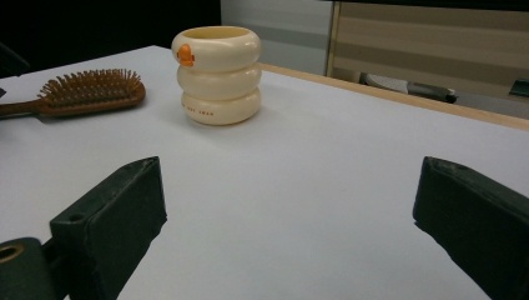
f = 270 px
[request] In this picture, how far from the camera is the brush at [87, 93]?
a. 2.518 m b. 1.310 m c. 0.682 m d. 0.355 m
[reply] d.
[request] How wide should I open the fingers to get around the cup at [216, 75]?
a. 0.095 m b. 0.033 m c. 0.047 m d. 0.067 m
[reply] a.
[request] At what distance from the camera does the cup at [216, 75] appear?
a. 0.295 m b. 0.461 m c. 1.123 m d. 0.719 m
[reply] a.
